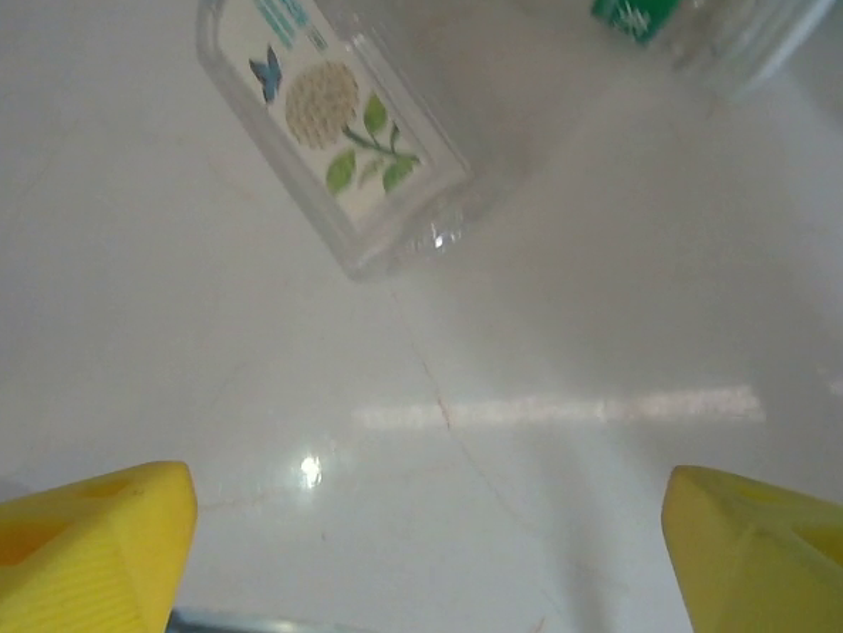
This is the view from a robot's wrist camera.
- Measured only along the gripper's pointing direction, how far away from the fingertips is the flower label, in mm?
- Approx. 91 mm.
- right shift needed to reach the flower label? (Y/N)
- N
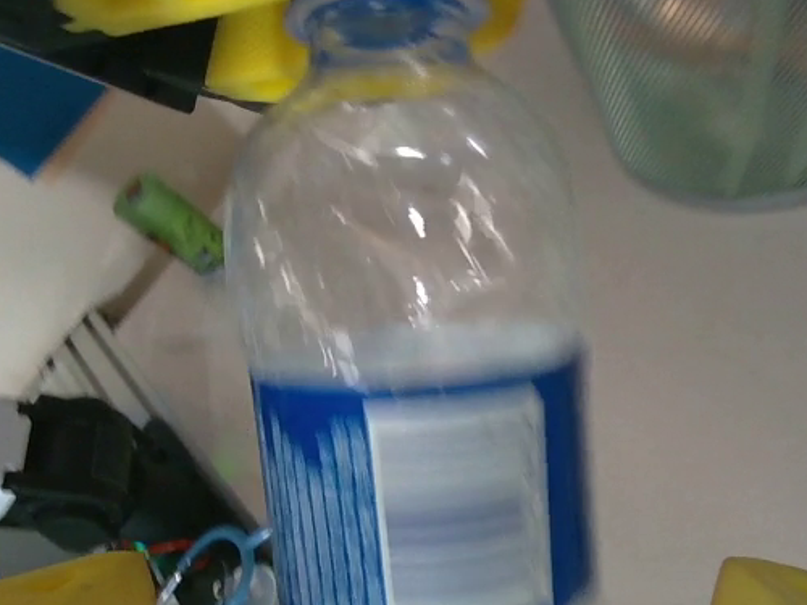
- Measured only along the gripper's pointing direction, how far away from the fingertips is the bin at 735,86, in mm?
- Approx. 265 mm.
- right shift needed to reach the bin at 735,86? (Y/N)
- Y
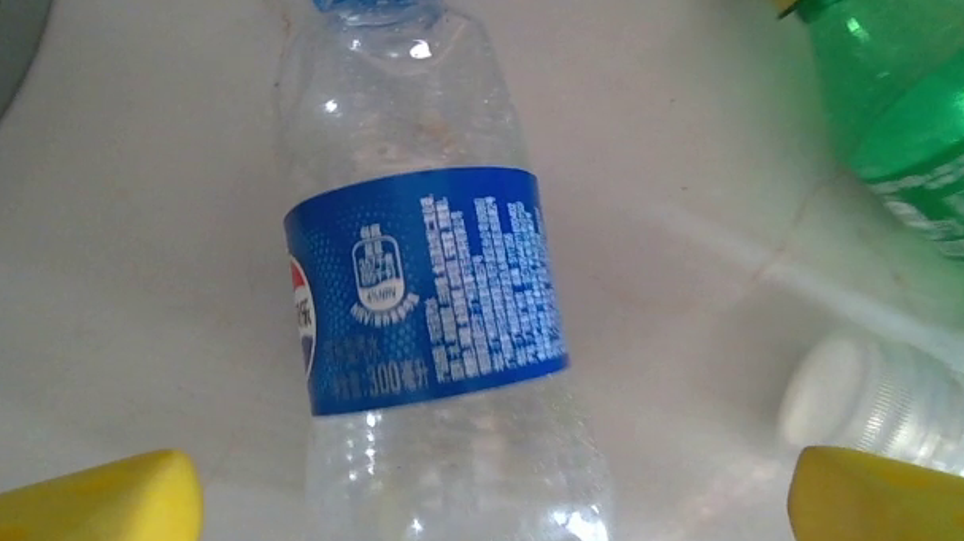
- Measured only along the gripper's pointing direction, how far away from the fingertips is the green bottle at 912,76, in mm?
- Approx. 74 mm.
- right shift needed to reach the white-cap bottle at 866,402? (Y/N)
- Y
